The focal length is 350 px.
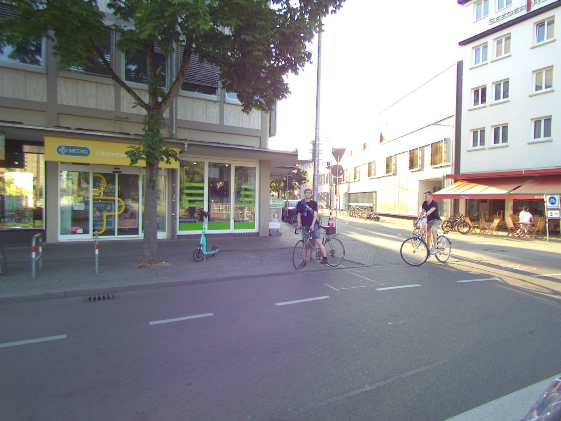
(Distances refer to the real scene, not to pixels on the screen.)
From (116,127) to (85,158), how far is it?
7.32ft

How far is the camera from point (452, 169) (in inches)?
1025

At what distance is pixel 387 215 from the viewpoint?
38.3 m

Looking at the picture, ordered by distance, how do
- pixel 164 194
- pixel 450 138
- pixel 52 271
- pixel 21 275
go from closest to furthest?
1. pixel 21 275
2. pixel 52 271
3. pixel 164 194
4. pixel 450 138

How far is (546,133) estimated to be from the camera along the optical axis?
67.2ft

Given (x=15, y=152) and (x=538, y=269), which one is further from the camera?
(x=15, y=152)

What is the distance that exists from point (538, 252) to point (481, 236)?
6.54 metres

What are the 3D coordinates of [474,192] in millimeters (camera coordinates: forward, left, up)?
(20742, -11719, 1069)

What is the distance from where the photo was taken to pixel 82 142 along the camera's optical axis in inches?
386

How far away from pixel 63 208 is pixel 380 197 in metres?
34.5

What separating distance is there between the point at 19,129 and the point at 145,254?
184 inches

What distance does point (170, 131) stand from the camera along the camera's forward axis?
1249cm

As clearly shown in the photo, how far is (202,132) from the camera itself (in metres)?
13.1

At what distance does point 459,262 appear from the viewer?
350 inches

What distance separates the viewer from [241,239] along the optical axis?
1288 cm

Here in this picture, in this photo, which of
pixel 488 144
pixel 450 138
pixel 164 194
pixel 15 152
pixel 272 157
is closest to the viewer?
pixel 15 152

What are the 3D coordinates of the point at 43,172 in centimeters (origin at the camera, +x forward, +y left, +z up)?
(1063, 714, 111)

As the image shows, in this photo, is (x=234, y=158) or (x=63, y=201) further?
(x=234, y=158)

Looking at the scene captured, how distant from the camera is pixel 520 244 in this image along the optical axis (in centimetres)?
1365

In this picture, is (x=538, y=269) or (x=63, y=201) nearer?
(x=538, y=269)

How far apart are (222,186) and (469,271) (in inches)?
366

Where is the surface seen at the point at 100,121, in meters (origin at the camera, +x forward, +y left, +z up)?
(11.50, 5.90, 2.81)

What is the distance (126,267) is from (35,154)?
5850 mm
